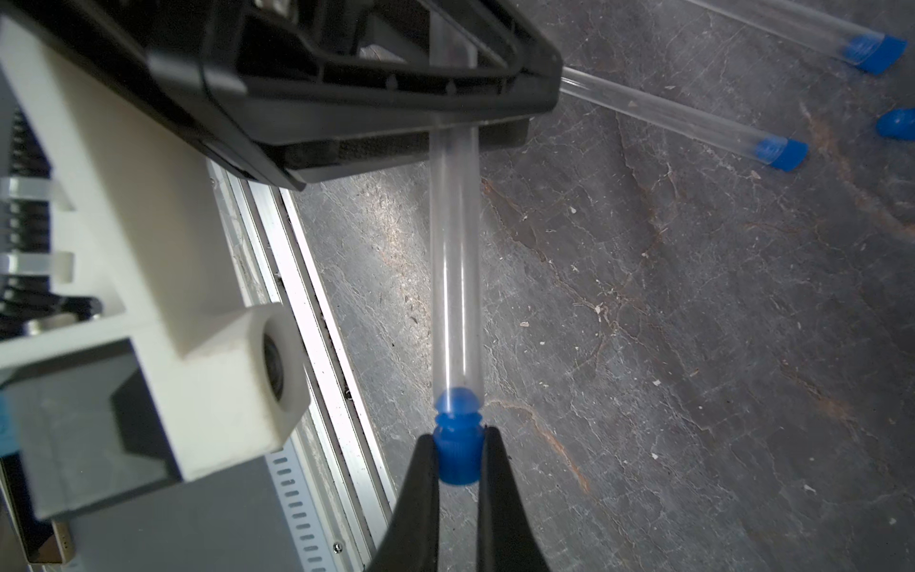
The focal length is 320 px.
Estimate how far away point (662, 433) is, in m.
0.24
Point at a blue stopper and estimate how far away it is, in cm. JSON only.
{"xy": [458, 463], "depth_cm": 8.3}
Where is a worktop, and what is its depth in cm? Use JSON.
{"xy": [694, 346], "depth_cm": 22.7}
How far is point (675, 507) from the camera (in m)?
0.24
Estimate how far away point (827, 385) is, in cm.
21.1
